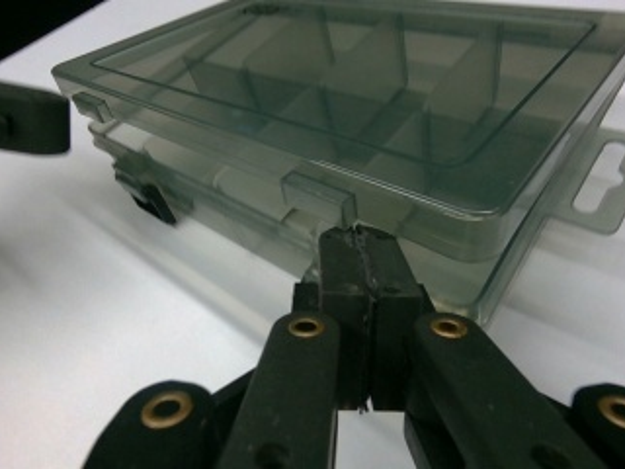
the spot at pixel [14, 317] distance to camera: 19.3 cm
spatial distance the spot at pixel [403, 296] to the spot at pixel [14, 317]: 19.5 cm
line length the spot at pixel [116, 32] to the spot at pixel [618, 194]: 42.4 cm
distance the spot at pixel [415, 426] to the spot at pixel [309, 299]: 3.0 cm
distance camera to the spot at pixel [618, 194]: 11.8 cm
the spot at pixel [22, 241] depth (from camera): 22.6 cm
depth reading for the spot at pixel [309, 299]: 8.5 cm
